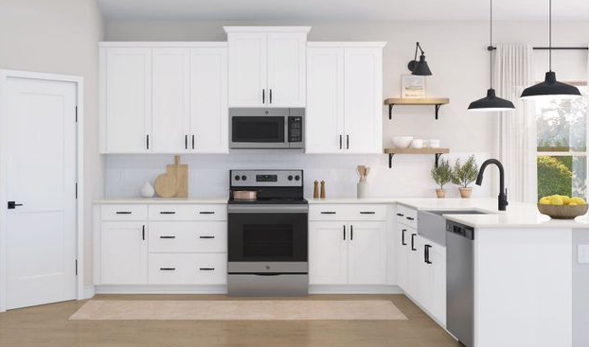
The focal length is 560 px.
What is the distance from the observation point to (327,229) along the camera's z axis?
5756mm

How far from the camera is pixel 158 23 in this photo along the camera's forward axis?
623 centimetres

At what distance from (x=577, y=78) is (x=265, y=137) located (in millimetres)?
3621

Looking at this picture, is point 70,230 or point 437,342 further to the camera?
point 70,230

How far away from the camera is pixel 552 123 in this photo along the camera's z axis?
6.61 metres

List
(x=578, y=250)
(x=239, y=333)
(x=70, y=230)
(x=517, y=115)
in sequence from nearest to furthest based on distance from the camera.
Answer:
(x=578, y=250)
(x=239, y=333)
(x=70, y=230)
(x=517, y=115)

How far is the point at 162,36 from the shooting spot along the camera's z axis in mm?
6232

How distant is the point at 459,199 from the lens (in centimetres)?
601

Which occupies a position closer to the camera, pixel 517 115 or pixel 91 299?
pixel 91 299

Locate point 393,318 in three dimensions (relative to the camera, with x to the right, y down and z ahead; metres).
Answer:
(0.84, 1.24, 4.93)

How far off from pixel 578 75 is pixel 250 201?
4.00 m

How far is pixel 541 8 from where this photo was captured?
6.14 meters

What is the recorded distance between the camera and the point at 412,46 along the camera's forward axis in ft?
21.2

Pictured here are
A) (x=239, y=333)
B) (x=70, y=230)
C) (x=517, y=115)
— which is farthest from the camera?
(x=517, y=115)

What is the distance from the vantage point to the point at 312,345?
4147mm

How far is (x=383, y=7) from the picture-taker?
6.05 metres

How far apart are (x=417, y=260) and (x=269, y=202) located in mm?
1550

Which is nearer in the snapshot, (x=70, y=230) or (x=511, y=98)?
(x=70, y=230)

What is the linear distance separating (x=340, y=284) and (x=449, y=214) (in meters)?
1.61

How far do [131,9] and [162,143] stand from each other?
4.90 feet

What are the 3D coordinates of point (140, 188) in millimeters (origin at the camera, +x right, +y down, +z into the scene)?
(-1722, 169, 6159)

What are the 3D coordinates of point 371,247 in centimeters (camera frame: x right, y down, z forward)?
(77, 74, 578)

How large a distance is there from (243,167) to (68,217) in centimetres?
196
